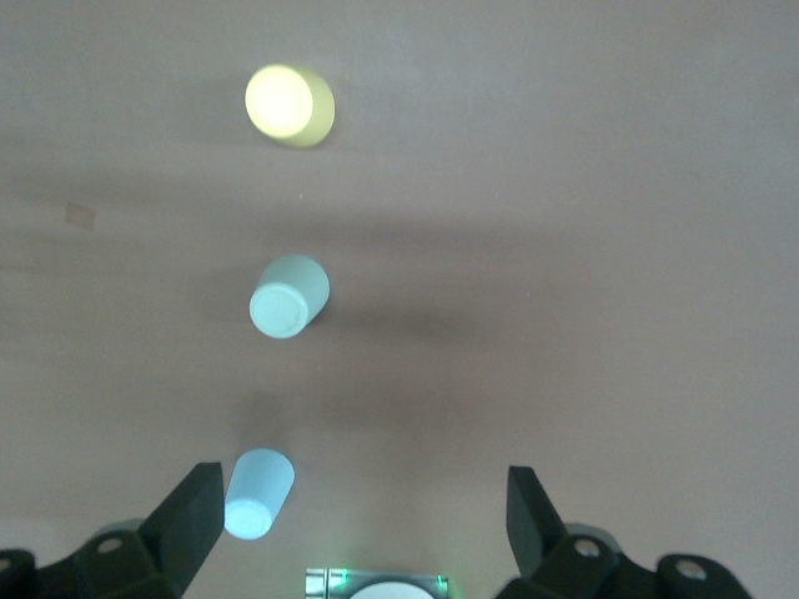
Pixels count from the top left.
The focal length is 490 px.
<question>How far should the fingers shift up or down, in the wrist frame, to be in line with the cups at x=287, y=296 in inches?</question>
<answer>1.2 up</answer>
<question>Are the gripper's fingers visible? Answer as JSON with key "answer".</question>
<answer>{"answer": "yes"}</answer>
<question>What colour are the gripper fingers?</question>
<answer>Black</answer>
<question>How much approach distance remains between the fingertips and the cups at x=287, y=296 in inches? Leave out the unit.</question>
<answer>11.5</answer>
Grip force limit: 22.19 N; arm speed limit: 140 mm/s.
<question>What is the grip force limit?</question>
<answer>The grip force limit is 22.19 N.</answer>
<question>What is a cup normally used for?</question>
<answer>A cup is normally used for holding drinks.</answer>
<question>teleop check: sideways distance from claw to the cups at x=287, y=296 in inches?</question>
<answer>3.7 to the left</answer>
